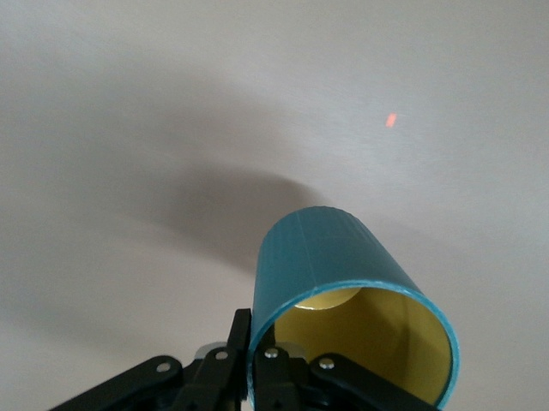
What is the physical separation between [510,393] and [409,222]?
8.33 inches

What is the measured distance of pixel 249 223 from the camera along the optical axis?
0.926 feet

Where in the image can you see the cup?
[348,287]

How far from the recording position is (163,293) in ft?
0.974

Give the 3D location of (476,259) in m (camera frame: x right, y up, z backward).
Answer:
(0.176, -0.047, -0.291)

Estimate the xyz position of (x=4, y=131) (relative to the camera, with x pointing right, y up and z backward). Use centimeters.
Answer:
(-21.7, 6.0, -26.3)

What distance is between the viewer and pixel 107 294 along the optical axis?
297mm

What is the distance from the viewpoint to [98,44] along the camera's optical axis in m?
0.248

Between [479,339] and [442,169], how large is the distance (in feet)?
0.556

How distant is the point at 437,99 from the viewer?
0.848 feet

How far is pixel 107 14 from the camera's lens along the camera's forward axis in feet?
0.798

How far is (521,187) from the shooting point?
0.904 feet

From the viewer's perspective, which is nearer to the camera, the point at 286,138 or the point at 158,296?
the point at 286,138

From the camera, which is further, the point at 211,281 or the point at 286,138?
the point at 211,281

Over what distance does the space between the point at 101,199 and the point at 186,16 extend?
0.160 m

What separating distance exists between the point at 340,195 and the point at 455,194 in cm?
9.6

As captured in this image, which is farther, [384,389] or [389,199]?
[389,199]

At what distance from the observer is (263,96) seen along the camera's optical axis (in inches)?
10.14
